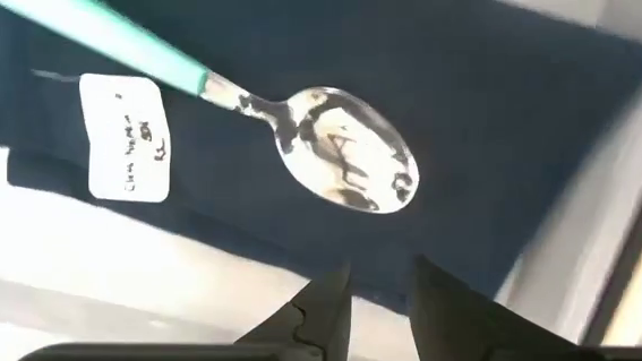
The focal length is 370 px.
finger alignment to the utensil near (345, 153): Left 10mm, up 26mm.
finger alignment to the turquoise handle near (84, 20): Left 104mm, up 72mm.
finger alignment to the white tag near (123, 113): Left 99mm, up 39mm.
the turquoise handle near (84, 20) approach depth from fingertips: 50mm.
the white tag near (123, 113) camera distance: 147mm.
